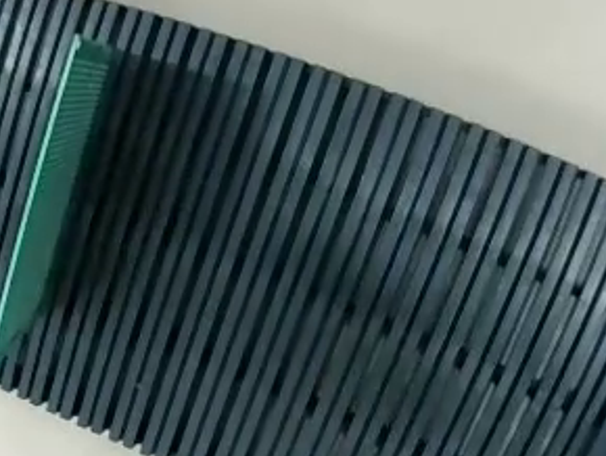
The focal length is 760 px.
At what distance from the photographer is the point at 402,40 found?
30.4 cm

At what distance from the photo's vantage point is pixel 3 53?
30.4 cm

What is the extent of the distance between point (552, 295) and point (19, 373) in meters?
0.233

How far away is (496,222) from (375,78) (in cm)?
7.7

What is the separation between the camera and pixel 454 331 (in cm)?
28.8

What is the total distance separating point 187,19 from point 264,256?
0.107 metres

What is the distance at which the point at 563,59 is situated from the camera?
296 millimetres

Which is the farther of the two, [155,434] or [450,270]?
[155,434]

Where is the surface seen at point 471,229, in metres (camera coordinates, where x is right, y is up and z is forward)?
(0.064, 0.000, 0.286)

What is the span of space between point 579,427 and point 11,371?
0.247 m

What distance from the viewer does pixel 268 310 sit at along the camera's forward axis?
30.0 centimetres

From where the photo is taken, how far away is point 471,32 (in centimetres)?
30.0

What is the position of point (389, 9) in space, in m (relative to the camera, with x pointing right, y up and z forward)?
(0.037, 0.090, 0.303)

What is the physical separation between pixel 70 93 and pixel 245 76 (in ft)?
0.227

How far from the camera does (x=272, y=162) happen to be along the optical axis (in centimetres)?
29.5

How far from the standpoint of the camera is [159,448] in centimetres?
31.3

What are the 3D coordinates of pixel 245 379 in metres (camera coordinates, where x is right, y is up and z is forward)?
(-0.023, -0.061, 0.303)

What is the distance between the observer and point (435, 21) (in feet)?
0.989

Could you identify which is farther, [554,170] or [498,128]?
[498,128]

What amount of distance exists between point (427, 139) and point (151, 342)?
0.457 feet
